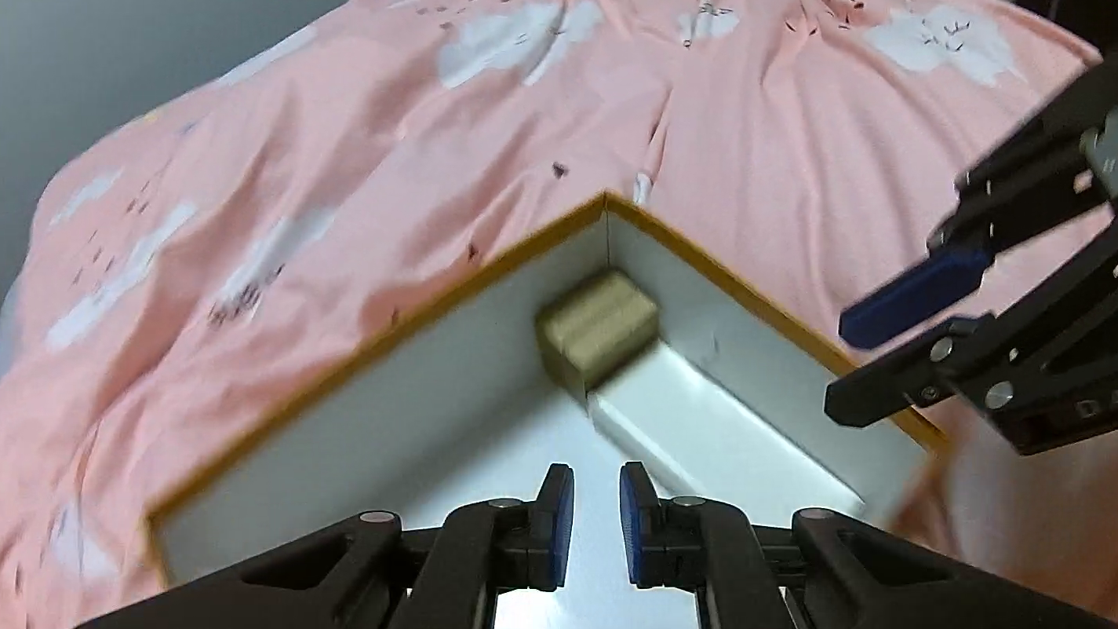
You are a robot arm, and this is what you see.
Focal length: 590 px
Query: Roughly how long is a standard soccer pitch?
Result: A standard soccer pitch is roughly 105 metres long.
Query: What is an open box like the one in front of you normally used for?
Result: Holding or storing things.
Query: The white box at <719, 433> from the tan block at <595, 327>, distance? Tell me briefly.
Result: I get 9 cm.
Query: I'm wondering whether the tan block at <595, 327> is less wide than 4 cm.
Result: Nope
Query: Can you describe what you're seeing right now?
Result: I see an open box with white insides and a tan block in one corner, resting on pink patterned fabric, with dark gripper jaws at the bottom and another dark mechanical gripper on the right.
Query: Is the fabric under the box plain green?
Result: No, it's pink with white patches.
